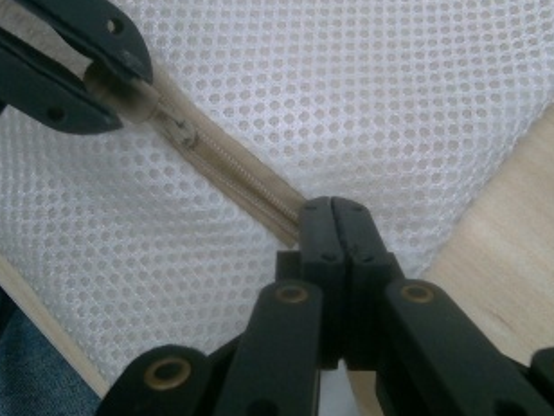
(1) please estimate depth for the spot at pixel column 98, row 76
I need it in cm.
Solution: I'd say 8.9 cm.
(2) camera to the spot at pixel column 491, row 99 distance pls
I need it in cm.
Solution: It's about 10.7 cm away.
(3) How far is the beige zipper tape located at column 240, row 175 from where the picture was taken? I need it in cm.
Solution: Close to 10.3 cm.
(4) Depth estimate for the spot at pixel column 497, row 233, please. I need it in cm.
Solution: Close to 10.9 cm.
